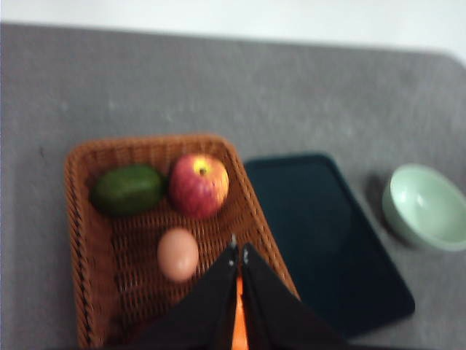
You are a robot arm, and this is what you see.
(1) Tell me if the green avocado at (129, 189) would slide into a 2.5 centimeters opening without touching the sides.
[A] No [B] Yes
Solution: A
